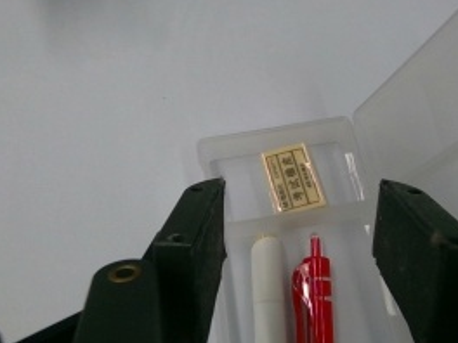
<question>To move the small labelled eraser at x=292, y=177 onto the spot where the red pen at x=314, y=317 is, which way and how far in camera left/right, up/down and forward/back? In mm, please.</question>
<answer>right: 7, down: 55, back: 19</answer>
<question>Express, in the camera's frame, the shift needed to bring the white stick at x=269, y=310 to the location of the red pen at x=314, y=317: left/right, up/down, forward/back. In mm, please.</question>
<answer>right: 18, down: 1, back: 5</answer>
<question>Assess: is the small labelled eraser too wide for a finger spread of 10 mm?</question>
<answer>Yes.</answer>
